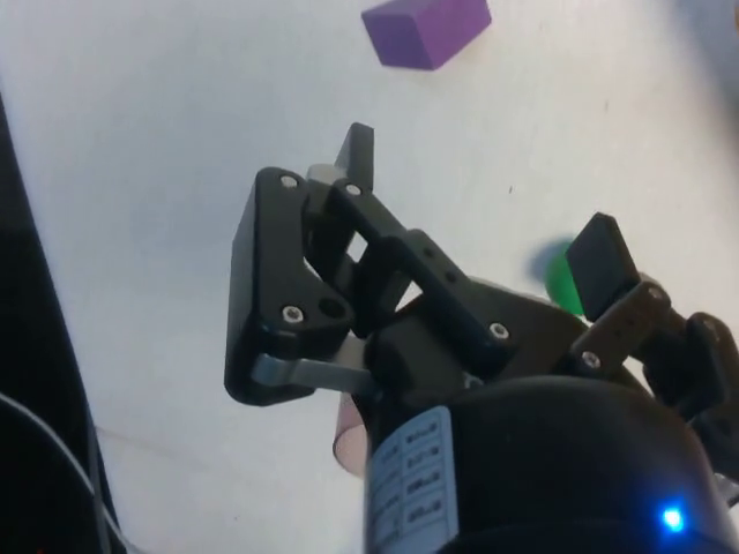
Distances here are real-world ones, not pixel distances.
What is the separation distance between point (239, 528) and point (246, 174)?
0.428 metres

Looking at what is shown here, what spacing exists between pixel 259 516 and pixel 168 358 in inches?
9.26

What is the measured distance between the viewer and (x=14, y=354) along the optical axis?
1323mm

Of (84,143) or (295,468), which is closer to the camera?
(84,143)

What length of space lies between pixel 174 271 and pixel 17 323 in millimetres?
1072

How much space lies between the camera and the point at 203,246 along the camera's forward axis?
459 millimetres

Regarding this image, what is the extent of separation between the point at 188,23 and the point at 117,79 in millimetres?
55

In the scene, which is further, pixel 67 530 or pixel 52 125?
pixel 67 530

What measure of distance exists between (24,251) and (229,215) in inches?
44.35

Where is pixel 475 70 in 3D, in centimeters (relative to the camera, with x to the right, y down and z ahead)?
(5.4, -11.3, 36.5)

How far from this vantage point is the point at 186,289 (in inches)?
19.15

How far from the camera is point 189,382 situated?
1.826 feet

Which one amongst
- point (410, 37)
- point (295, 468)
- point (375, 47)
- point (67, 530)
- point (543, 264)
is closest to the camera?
point (410, 37)

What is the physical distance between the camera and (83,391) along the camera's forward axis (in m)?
0.574

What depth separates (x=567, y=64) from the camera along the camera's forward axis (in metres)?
0.360

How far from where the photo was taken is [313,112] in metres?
0.388

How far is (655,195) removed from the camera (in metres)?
0.411

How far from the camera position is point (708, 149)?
388 mm

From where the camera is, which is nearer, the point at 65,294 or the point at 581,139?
the point at 581,139

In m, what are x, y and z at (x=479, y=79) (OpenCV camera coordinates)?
(0.056, -0.110, 0.368)

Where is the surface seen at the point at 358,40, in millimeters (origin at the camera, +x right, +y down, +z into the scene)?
(-7, -126, 359)

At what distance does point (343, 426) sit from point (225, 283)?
13.3 cm

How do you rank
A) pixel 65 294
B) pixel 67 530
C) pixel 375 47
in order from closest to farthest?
pixel 375 47, pixel 65 294, pixel 67 530
